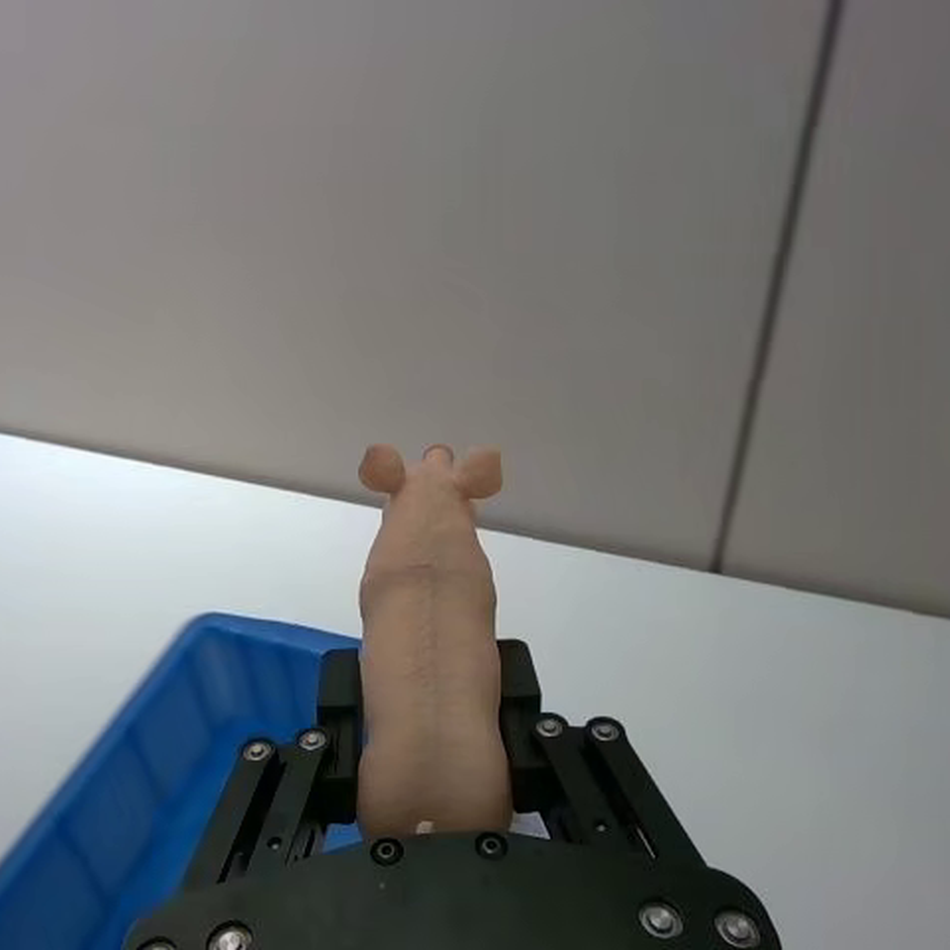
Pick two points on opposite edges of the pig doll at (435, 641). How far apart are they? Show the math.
Real size ≈ 2.7 cm
Edges: (363, 641), (495, 641)
Size in the image = 495 - 363 = 132 px
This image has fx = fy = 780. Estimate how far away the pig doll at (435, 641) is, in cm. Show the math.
Distance from the camera = focal length · real size / size in the image = 780 · 2.7 / 132 = 16.0 cm
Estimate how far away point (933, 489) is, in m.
0.41
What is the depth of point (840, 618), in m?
0.45
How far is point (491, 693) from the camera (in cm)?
15.1
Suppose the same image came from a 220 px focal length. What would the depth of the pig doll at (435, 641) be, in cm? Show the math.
Distance from the camera = focal length · real size / size in the image = 220 · 2.7 / 132 = 4.5 cm
